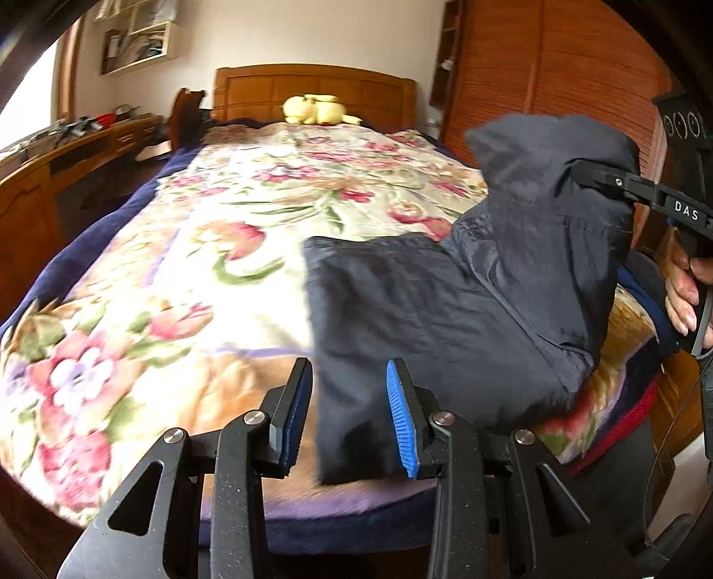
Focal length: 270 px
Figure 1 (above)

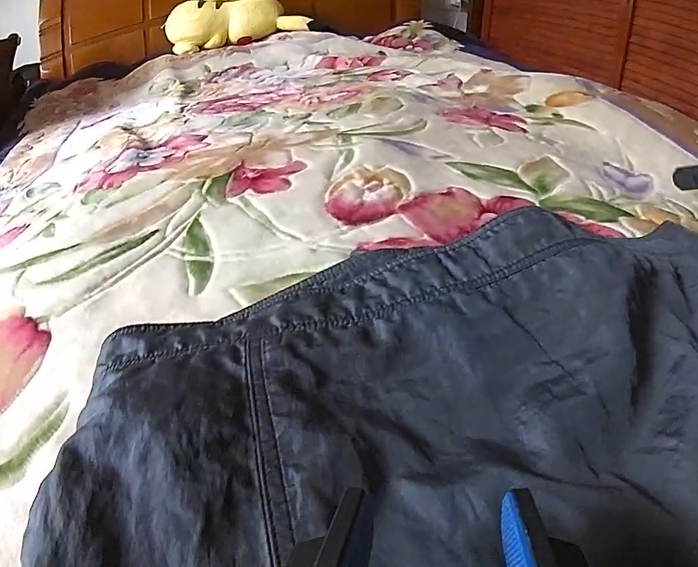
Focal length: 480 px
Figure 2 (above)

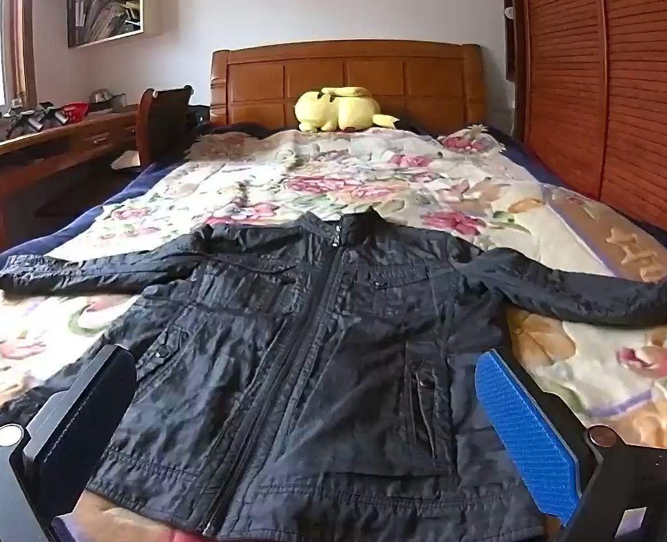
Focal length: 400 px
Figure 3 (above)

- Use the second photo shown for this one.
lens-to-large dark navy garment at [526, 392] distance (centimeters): 19
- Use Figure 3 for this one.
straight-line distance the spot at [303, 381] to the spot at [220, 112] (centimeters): 186
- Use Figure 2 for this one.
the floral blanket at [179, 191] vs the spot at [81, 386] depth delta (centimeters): 25
